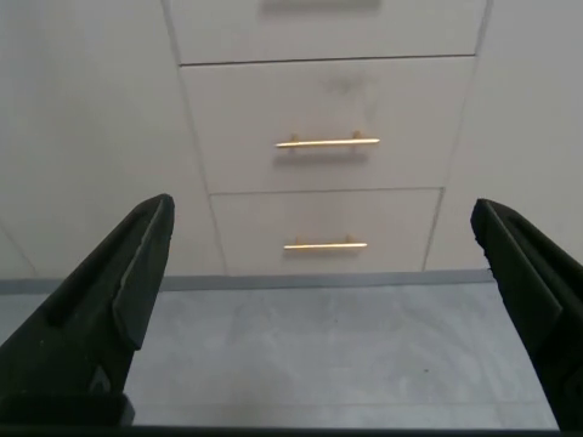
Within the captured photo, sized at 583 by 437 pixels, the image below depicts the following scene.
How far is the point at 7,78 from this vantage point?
53.4 cm

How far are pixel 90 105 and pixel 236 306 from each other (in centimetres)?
46.8

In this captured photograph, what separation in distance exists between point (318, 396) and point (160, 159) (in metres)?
0.495

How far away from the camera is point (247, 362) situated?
2.458 ft

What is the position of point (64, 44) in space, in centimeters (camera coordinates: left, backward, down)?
(28.5, -49.8, -21.9)

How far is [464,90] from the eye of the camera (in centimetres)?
55.1

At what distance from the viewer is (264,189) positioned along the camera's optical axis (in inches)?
26.58

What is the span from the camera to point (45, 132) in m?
0.592

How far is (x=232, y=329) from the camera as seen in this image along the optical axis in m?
0.793

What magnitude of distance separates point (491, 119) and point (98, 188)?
24.96 inches

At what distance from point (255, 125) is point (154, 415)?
52.7cm

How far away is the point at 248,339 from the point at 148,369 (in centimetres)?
19.4

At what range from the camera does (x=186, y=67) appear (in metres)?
0.525

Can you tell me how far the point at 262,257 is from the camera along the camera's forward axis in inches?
31.53

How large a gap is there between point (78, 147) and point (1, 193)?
19.8 cm

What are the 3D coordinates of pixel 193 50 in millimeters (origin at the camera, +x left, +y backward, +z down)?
(125, -509, -216)

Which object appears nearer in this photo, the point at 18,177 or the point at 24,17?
the point at 24,17

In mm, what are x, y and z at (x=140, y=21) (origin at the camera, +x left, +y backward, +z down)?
(182, -478, -239)

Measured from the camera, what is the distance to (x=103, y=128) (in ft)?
1.911
